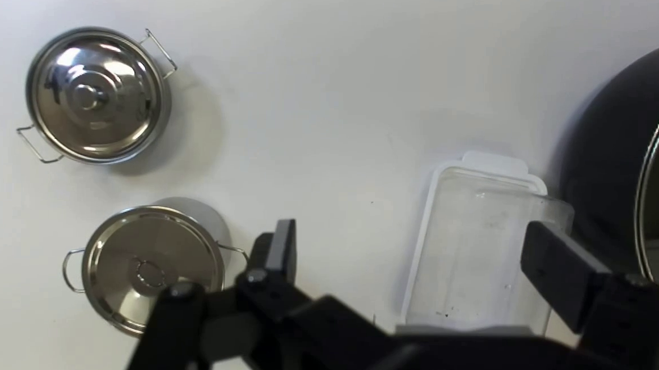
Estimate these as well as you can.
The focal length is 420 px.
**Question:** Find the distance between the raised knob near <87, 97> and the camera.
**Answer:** 292 mm.

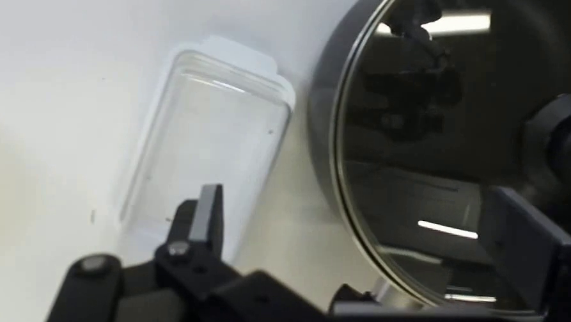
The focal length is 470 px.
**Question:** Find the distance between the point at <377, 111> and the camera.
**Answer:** 275 mm.

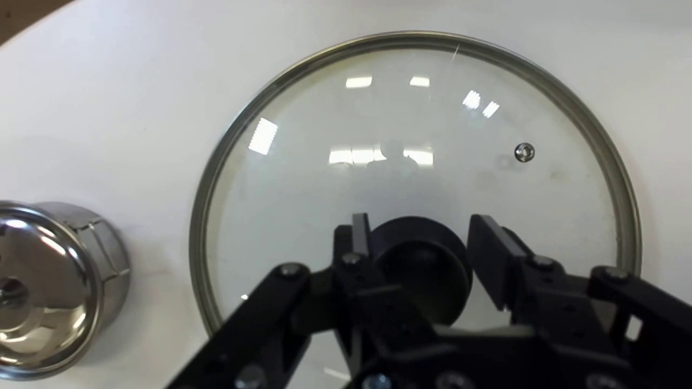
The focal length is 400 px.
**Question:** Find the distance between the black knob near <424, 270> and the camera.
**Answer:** 177 mm.

